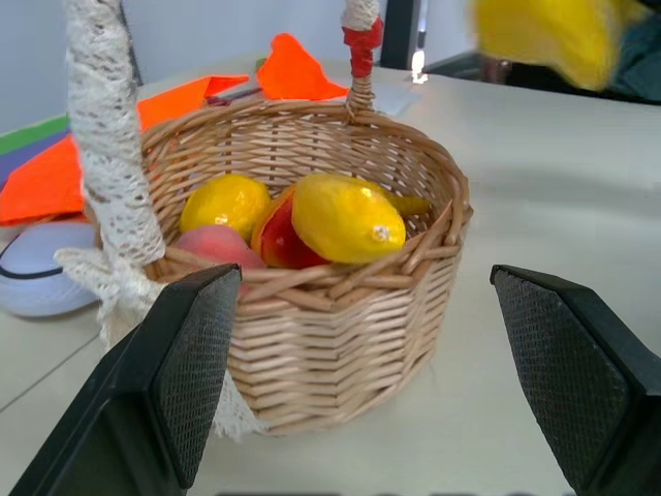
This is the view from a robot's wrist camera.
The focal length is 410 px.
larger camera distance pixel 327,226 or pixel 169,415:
pixel 327,226
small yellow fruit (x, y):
226,204
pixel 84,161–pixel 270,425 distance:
14.3 centimeters
